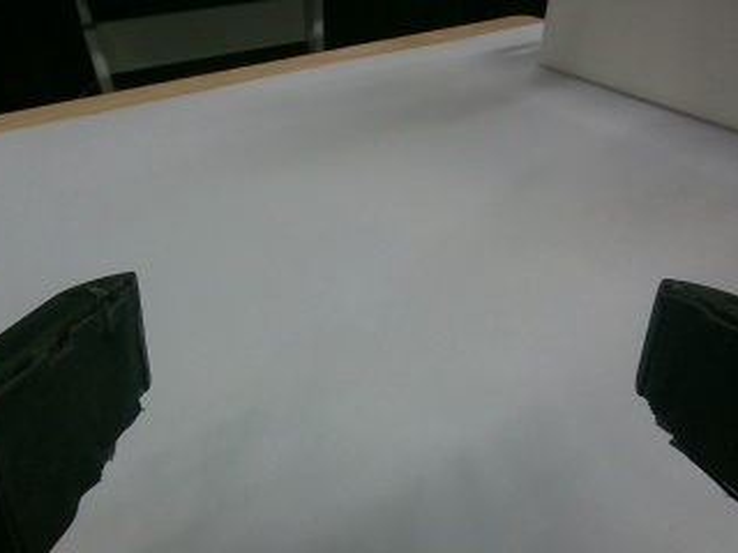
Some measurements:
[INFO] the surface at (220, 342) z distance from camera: 206 mm
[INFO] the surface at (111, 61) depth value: 1521 mm
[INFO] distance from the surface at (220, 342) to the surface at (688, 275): 224 mm
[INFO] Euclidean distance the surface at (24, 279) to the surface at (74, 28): 1560 mm
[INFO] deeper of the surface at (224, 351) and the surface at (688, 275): The surface at (688, 275)
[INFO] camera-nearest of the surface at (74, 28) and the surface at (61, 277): The surface at (61, 277)
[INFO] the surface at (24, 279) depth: 231 mm
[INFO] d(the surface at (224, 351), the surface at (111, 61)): 1671 mm
